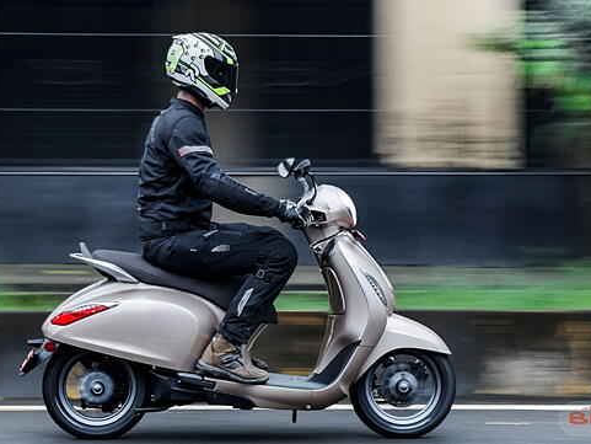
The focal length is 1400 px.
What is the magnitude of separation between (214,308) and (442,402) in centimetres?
124

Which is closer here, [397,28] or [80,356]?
[80,356]

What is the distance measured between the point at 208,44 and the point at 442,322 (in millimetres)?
2560

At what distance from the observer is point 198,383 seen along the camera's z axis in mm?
6865

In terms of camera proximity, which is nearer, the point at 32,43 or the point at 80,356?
the point at 80,356

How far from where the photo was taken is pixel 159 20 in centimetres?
1079

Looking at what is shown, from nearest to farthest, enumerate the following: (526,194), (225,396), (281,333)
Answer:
1. (225,396)
2. (281,333)
3. (526,194)

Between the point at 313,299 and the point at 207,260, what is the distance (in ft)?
6.88

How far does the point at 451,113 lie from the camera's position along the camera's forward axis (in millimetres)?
10568

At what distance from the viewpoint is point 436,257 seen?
1045cm

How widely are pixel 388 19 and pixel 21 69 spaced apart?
2.83 meters

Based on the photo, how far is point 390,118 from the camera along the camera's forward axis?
10642 mm

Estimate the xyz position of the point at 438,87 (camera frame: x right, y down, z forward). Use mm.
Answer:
(1078, -1013, 10571)

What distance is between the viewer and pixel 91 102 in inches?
424

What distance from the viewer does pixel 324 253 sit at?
6963 millimetres

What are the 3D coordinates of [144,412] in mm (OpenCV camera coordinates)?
(-748, 944, 6958)

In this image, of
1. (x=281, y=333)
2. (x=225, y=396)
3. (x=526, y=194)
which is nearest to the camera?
(x=225, y=396)

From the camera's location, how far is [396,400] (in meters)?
7.00

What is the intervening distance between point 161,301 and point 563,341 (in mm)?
2796

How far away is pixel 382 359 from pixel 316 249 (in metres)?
0.64

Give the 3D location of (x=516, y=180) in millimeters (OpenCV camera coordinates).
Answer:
(1663, -314, 10494)

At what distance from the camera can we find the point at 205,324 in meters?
6.88

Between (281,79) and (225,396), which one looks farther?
(281,79)
